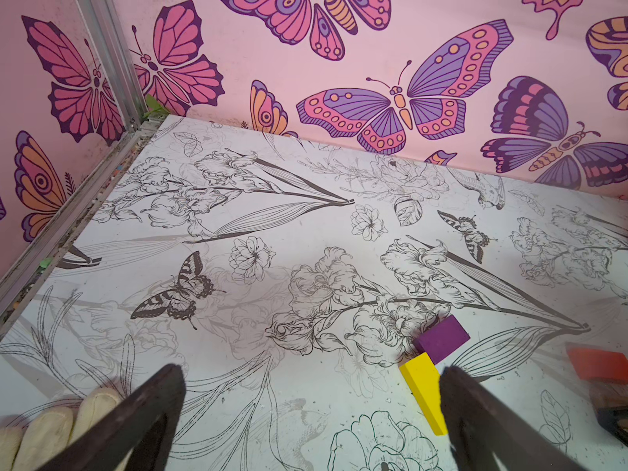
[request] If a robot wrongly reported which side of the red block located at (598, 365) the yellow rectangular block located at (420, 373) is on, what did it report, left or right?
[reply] Right
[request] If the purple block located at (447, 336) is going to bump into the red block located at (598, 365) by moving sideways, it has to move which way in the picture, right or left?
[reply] Right
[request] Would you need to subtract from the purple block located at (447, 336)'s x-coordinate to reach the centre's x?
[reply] Yes
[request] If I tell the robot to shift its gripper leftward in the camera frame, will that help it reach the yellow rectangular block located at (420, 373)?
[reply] No
